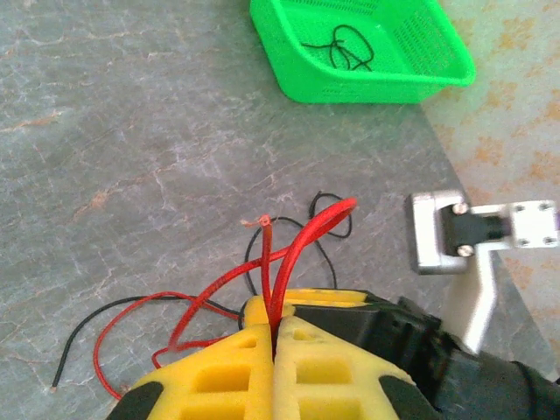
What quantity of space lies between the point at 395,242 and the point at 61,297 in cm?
39.3

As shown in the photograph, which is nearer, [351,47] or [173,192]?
[173,192]

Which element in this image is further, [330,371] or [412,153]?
[412,153]

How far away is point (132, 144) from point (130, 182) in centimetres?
4.6

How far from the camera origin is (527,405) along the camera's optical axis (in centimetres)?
14.4

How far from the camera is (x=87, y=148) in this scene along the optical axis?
0.350 metres

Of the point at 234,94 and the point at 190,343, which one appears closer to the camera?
the point at 190,343

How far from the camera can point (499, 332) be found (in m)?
0.483

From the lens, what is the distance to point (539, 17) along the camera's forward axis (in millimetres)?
519

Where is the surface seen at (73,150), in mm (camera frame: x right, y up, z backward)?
(-202, 60, -342)

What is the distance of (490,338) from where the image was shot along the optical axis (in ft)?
1.548

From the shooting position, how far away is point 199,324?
12.81 inches

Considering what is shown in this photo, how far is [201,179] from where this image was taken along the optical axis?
388 mm

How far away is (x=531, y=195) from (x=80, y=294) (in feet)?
2.142

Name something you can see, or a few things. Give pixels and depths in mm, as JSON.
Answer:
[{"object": "silver bracket", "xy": [437, 232], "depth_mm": 161}]

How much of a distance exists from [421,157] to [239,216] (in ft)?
1.158

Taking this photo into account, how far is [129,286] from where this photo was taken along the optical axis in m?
0.314

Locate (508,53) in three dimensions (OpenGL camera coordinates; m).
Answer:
(0.382, 0.258, -0.559)
